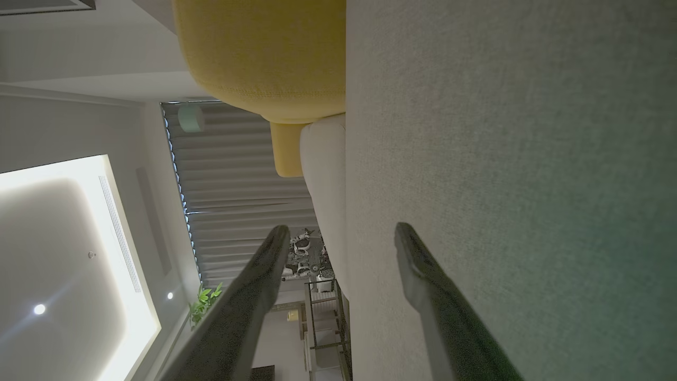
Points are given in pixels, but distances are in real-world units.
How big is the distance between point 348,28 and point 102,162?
3.318m

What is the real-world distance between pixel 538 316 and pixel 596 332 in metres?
0.021

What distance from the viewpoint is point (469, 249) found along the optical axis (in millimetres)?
139

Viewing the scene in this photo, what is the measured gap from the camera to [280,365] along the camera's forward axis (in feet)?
10.060

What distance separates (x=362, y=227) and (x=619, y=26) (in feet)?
0.858

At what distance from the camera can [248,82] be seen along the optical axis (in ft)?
1.645

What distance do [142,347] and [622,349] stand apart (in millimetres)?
4170

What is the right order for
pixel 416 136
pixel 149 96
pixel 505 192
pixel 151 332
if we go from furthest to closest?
1. pixel 151 332
2. pixel 149 96
3. pixel 416 136
4. pixel 505 192

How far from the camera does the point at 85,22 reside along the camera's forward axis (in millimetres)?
1383

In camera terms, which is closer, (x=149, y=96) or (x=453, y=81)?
(x=453, y=81)

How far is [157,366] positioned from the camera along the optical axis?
3.036 metres

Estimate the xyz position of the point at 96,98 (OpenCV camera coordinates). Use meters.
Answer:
(-2.320, -1.088, 2.399)

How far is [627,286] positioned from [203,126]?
141.83 inches

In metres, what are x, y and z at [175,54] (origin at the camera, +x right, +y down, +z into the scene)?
(-1.001, -0.968, 1.565)

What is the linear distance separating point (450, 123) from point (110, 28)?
2.206 meters

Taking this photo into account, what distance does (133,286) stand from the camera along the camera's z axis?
299.1 cm

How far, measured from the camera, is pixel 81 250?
2.318m

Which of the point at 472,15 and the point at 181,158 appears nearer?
the point at 472,15

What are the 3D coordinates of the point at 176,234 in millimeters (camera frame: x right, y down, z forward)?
(-2390, 332, 3823)

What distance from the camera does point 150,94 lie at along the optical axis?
255.2 centimetres

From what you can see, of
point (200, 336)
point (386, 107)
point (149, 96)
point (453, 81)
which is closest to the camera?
point (200, 336)

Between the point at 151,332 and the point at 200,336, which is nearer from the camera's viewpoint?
the point at 200,336

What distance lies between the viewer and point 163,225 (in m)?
3.736
